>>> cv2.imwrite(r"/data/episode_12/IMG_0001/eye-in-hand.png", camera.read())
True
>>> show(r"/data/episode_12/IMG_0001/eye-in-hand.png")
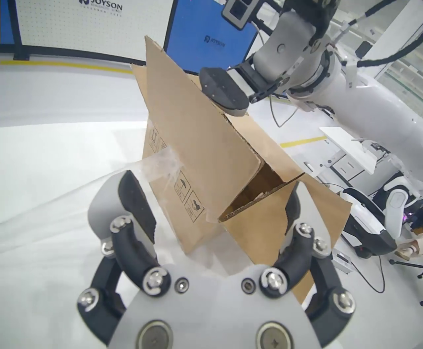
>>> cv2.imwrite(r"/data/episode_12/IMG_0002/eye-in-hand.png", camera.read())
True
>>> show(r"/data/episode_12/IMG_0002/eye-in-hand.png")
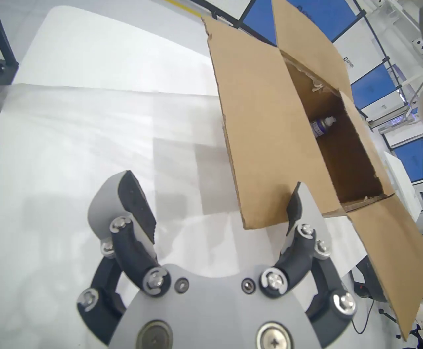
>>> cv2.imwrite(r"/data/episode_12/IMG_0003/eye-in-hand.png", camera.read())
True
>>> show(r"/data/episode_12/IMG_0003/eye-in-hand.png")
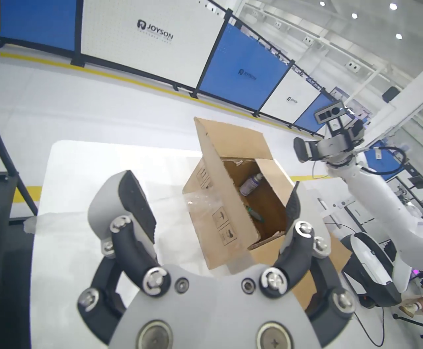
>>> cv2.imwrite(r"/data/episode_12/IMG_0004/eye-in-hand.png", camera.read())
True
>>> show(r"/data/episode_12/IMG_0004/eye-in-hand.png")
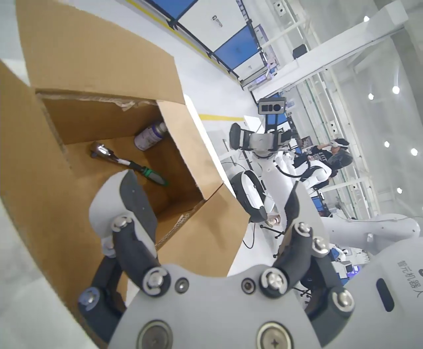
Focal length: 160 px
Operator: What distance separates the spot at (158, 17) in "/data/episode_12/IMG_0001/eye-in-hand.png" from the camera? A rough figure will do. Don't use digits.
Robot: one hundred seventy-one centimetres
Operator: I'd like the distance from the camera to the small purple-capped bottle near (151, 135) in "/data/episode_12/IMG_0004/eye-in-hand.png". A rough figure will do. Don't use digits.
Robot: thirty-eight centimetres
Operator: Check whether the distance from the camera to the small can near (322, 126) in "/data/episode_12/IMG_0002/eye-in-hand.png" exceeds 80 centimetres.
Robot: no
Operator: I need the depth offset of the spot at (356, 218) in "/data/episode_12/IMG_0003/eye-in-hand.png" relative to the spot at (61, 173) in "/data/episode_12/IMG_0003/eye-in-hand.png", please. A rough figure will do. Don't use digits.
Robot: two hundred seven centimetres
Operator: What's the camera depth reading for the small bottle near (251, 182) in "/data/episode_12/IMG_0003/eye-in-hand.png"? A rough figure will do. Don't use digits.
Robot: fifty-five centimetres
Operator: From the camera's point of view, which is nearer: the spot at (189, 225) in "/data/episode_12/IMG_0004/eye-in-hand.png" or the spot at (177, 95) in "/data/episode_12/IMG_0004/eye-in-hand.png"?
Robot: the spot at (189, 225) in "/data/episode_12/IMG_0004/eye-in-hand.png"
